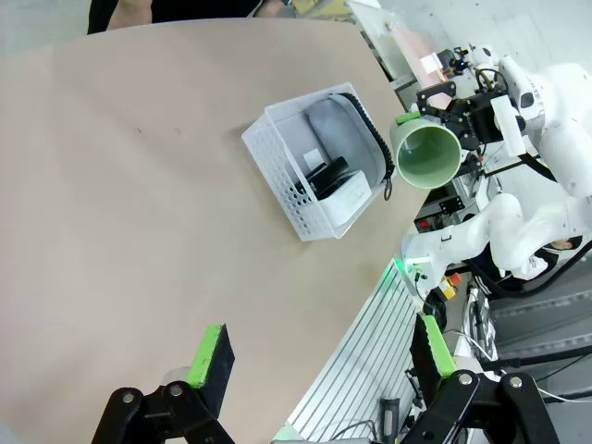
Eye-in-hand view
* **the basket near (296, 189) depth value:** 0.481 metres
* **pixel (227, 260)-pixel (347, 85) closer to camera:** pixel (227, 260)
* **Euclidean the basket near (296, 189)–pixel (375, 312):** 0.527 metres
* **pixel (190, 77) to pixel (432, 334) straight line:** 0.475 metres
